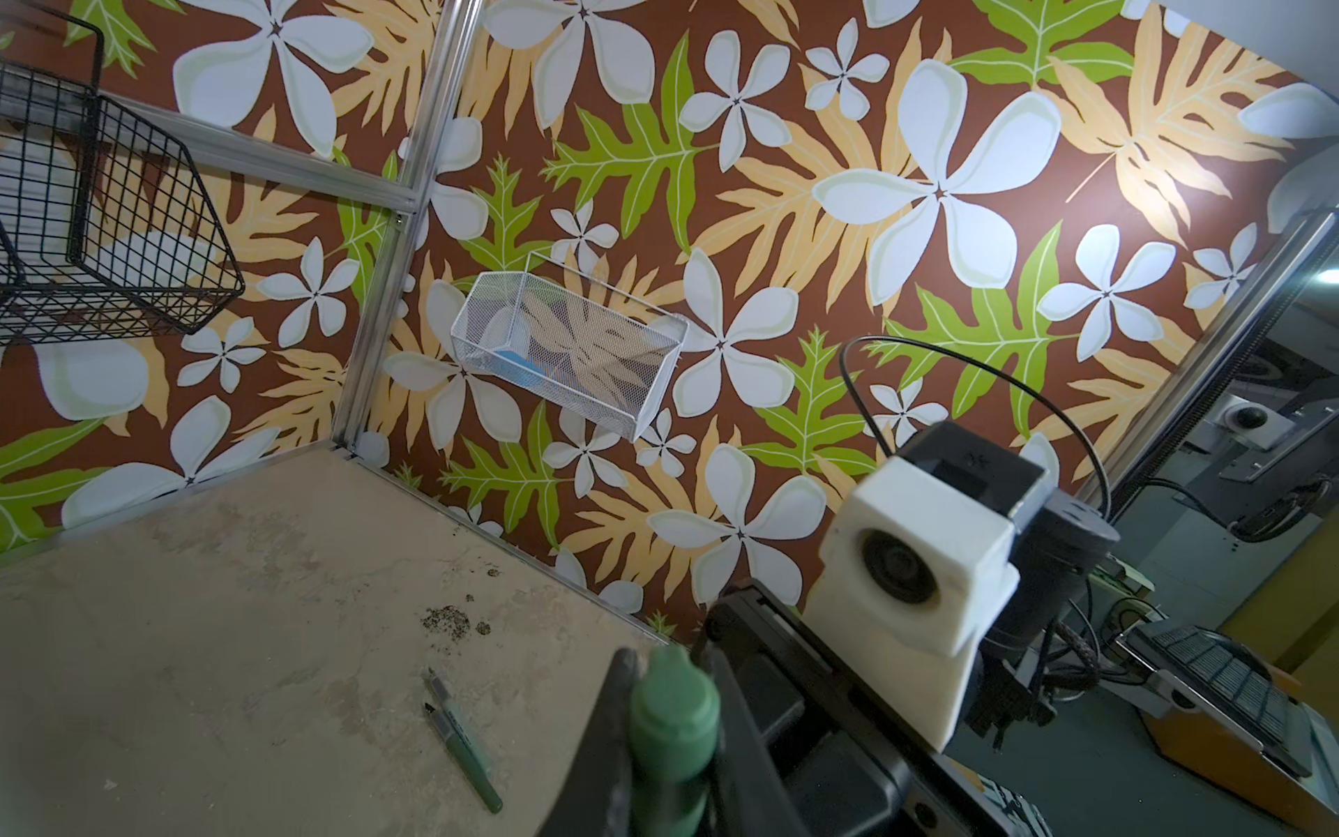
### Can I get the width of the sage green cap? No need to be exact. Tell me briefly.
Looks like 13 millimetres.

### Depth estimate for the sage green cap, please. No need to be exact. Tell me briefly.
Close to 69 millimetres.

